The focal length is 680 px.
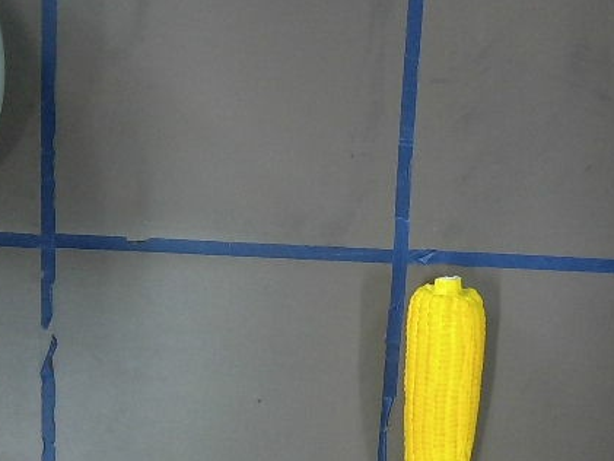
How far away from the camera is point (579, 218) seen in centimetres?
45.9

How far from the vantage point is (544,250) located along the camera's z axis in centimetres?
46.2

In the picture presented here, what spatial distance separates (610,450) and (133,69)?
424 millimetres

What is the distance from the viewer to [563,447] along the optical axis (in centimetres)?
47.8

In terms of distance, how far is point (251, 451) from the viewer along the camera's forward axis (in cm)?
48.2

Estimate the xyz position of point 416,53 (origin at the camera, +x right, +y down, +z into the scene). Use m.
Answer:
(0.072, -0.117, 0.448)

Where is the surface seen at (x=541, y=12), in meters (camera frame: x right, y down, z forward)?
(0.153, -0.142, 0.444)

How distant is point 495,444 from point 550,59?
0.268 m

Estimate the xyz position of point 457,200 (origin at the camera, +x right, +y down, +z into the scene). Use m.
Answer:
(0.102, -0.020, 0.459)

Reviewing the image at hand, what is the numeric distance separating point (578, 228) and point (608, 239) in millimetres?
23

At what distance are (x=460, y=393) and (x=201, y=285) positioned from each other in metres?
0.187

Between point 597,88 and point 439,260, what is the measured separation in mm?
153

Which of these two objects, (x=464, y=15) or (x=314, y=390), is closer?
(x=464, y=15)

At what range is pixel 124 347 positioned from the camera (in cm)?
47.4

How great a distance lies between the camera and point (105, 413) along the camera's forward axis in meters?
0.480

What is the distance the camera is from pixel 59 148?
459 millimetres

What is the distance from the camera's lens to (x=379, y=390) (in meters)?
0.475

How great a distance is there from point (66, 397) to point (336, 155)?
0.841ft

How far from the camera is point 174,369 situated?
18.73 inches

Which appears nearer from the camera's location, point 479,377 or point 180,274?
point 479,377
